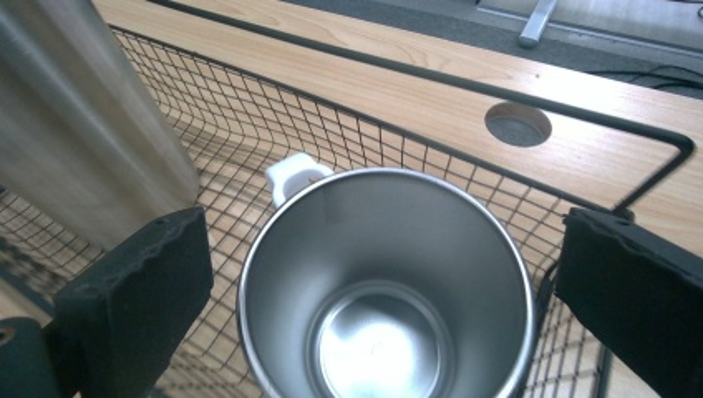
<question>Hey, which is nearer the camera, the point at (x=82, y=101) or the point at (x=256, y=232)?</question>
<answer>the point at (x=82, y=101)</answer>
<question>checking depth order, the point at (x=276, y=47) or the point at (x=604, y=20) nearer the camera?</question>
<answer>the point at (x=276, y=47)</answer>
<question>Where in the image can you see a tall cup?</question>
<answer>(x=73, y=125)</answer>
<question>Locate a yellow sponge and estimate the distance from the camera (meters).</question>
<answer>not in the image</answer>
